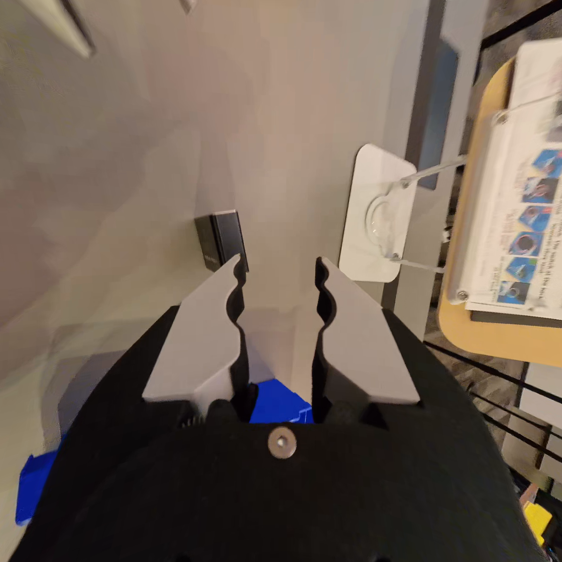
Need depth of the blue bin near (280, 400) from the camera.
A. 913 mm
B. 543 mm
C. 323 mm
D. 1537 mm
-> C
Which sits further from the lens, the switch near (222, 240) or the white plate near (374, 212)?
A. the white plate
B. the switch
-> A
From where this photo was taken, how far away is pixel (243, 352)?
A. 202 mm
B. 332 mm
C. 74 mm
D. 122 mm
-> C
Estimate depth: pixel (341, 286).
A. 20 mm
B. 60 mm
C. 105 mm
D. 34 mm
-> C
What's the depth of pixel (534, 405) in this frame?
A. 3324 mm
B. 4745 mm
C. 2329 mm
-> A
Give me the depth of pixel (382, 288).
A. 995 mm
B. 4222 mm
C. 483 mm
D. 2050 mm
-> C
